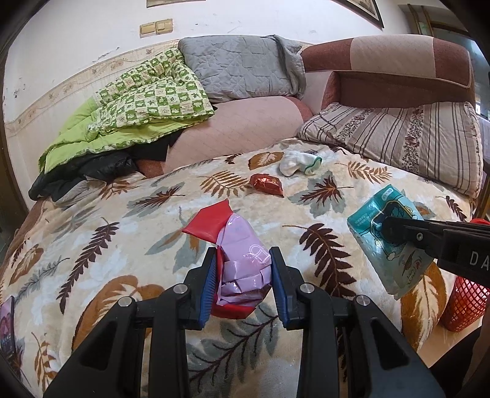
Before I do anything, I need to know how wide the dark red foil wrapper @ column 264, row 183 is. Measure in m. 0.038 m
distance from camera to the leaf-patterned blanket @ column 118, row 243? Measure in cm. 27.4 cm
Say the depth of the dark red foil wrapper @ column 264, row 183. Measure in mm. 370 mm
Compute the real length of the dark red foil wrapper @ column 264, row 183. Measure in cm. 6.6 cm
